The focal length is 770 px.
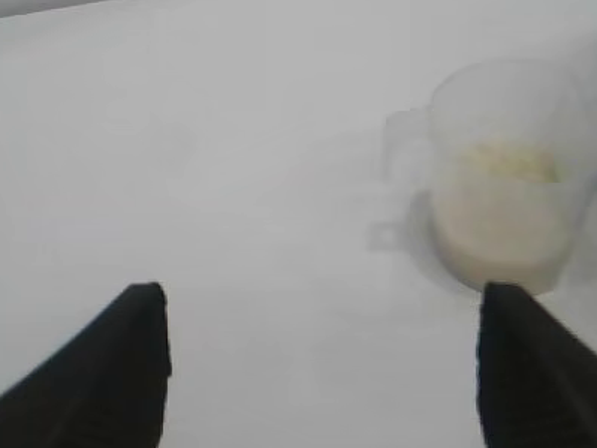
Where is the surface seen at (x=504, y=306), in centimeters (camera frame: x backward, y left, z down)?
(-11.1, -3.0, 1.2)

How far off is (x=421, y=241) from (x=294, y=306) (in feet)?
0.21

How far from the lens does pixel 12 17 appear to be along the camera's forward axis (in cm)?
49.0

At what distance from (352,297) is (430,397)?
54 mm

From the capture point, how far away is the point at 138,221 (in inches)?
14.46

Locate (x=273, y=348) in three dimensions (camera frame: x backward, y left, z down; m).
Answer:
(-0.315, 0.010, 0.049)

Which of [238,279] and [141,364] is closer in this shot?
[141,364]

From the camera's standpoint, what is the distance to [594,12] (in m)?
0.45

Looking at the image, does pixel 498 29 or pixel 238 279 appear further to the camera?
pixel 498 29

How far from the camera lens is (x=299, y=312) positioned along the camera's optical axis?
32.5 cm

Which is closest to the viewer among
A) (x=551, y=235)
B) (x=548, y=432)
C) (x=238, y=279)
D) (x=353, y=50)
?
(x=548, y=432)

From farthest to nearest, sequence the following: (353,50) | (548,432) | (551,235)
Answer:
(353,50) → (551,235) → (548,432)

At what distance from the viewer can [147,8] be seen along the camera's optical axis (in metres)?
0.49

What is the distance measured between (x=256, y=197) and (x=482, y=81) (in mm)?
123

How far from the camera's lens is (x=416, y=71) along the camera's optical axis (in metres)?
0.42

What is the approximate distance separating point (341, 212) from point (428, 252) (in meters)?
0.05

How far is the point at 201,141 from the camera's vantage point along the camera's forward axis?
0.40m

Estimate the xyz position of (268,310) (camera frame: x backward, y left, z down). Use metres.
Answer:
(-0.327, 0.012, 0.036)

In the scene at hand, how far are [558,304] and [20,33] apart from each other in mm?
355

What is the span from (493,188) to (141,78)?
245 millimetres

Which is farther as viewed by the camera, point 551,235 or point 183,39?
point 183,39

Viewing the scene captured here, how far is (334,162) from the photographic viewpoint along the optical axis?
1.252ft

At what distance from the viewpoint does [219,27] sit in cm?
46.9
